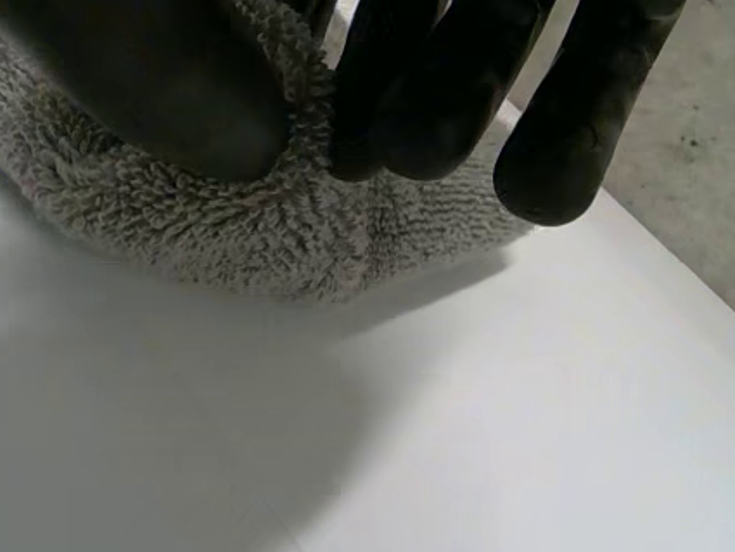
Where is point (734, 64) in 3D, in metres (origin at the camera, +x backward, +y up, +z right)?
(-0.552, 0.171, 0.296)

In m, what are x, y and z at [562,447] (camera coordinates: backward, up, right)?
(-0.322, -0.078, 0.089)

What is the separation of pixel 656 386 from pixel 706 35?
1.054 ft

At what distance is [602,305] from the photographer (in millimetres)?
434

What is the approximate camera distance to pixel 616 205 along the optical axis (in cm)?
59.8

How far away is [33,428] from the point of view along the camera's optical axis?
0.644ft

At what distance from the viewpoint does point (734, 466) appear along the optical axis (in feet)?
1.306

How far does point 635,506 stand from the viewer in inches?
12.87

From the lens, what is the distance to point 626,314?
17.54 inches

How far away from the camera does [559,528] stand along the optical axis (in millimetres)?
290

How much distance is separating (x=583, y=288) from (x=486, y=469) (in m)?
0.185

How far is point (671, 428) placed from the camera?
1.265ft

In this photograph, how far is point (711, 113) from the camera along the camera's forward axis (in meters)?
0.566

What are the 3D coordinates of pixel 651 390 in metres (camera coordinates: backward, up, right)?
(-0.398, -0.064, 0.160)
